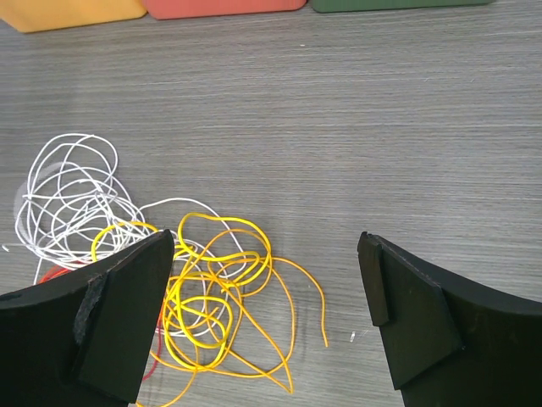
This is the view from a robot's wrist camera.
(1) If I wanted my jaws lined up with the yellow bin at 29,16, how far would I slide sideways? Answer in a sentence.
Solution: The arm's lateral step to align the jaws with the yellow bin at 29,16 is 0.276 metres to the left.
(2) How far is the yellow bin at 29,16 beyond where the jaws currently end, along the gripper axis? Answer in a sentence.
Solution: Along the gripper's pointing direction, the yellow bin at 29,16 lies ahead of the fingertips by 0.320 metres.
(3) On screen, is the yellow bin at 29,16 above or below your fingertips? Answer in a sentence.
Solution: In the image, the yellow bin at 29,16 is above the fingertips.
